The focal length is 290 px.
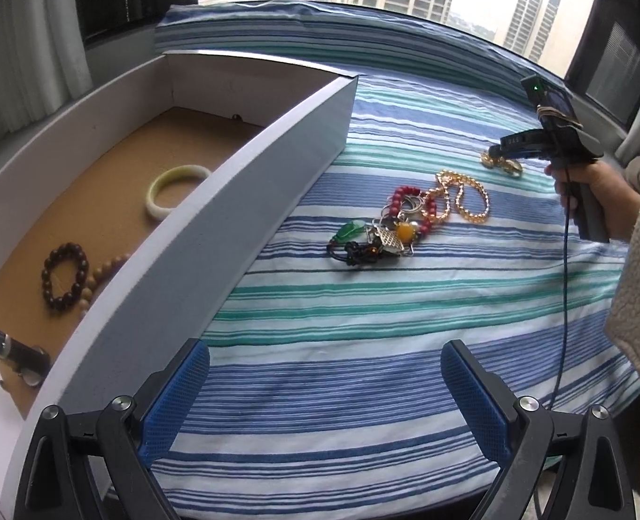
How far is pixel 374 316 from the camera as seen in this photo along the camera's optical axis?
0.750 ft

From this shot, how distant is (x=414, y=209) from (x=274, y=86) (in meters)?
0.22

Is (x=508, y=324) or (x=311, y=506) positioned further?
(x=508, y=324)

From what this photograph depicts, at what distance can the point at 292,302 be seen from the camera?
0.754ft

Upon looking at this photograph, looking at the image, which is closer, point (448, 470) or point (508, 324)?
point (448, 470)

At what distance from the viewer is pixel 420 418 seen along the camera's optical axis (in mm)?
183

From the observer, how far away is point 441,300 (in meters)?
0.24

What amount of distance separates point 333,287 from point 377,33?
0.62m

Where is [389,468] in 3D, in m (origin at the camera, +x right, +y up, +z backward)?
(0.049, -0.147, -0.161)

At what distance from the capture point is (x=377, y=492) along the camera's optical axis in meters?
0.15

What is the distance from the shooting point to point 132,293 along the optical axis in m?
0.12

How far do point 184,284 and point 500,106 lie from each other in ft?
2.55

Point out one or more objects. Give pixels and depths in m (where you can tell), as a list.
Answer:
- pale green bangle (176,184)
- gold bead necklace (467,202)
- watch (20,353)
- white open box (212,250): 0.173 m
- dark bead bracelet (66,279)

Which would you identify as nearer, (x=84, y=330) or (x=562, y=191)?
(x=84, y=330)

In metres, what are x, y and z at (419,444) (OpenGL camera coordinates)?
(0.072, -0.135, -0.172)

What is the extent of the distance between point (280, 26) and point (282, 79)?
0.36 metres

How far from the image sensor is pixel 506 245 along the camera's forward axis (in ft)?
0.94

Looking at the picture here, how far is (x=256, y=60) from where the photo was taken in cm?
28.5
